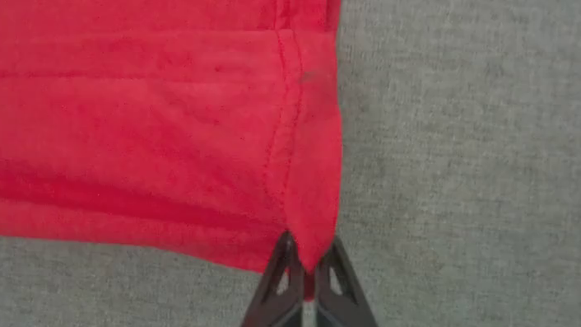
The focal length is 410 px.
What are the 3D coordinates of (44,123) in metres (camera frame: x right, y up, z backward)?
(-0.085, 0.013, -0.144)

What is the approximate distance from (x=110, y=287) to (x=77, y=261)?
0.60 inches

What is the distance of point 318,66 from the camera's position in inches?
5.43

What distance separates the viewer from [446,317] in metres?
0.140

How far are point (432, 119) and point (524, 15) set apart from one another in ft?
0.173

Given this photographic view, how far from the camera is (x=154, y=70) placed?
0.145 meters

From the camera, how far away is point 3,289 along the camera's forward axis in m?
0.152

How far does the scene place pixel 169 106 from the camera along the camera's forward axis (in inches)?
5.49

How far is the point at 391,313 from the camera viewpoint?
0.463 feet

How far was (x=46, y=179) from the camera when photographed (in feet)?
0.472

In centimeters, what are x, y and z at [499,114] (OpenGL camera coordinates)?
(7.5, 1.8, -14.4)

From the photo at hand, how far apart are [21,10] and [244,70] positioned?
8.5 centimetres

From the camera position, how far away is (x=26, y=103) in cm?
14.6

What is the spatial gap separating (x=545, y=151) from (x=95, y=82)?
0.527 ft

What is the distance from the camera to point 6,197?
147 mm

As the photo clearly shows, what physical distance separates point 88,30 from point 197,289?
0.100 metres

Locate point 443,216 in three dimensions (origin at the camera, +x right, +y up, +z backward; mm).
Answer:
(54, -19, -142)

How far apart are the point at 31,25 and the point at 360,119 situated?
12.3 centimetres
